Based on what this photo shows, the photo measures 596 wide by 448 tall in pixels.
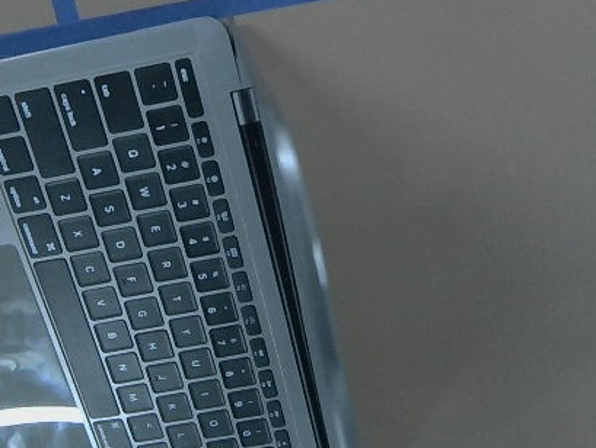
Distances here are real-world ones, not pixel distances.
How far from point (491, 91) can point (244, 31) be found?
112 millimetres

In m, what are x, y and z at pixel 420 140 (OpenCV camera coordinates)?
(0.056, -0.038, 0.308)

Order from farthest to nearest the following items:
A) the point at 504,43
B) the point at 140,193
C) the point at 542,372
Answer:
1. the point at 542,372
2. the point at 140,193
3. the point at 504,43

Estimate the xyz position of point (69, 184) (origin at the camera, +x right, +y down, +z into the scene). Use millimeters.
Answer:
(-105, -18, 308)

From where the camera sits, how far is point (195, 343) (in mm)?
337

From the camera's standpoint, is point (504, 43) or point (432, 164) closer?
point (504, 43)

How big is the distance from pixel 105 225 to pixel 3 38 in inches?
3.72

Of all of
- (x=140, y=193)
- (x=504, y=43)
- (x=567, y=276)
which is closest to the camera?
(x=504, y=43)

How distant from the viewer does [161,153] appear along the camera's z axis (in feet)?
0.991

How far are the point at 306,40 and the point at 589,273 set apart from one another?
176 mm

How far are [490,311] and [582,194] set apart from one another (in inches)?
2.86

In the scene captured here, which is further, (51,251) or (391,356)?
(391,356)

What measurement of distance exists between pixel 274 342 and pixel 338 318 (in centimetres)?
3.5

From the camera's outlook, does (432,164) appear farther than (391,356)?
No

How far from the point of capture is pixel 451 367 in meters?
0.356

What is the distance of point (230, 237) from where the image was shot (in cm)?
31.7

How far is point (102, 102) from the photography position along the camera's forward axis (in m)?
0.294

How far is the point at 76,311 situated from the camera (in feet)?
1.092

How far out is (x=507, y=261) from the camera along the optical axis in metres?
0.330

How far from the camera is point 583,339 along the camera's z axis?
345mm

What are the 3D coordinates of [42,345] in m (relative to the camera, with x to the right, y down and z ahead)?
(-0.128, 0.060, 0.342)

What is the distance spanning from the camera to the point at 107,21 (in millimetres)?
289

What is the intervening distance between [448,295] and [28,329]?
0.686 ft
